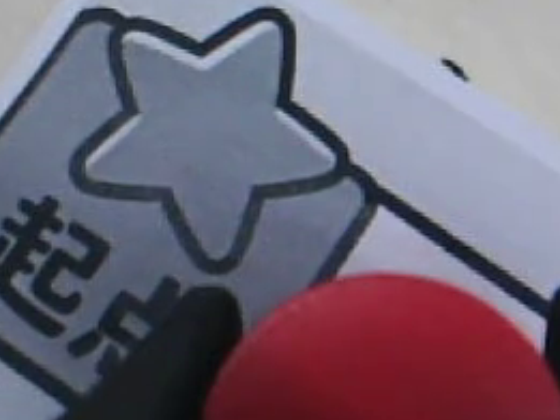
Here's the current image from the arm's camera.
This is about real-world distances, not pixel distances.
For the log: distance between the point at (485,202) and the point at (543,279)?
0.013 metres
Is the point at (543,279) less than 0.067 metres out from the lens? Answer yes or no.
No
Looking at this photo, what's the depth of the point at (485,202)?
0.150 metres
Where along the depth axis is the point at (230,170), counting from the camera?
0.156 metres
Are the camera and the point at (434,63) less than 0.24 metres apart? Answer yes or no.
Yes
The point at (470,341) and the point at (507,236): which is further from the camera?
The point at (507,236)
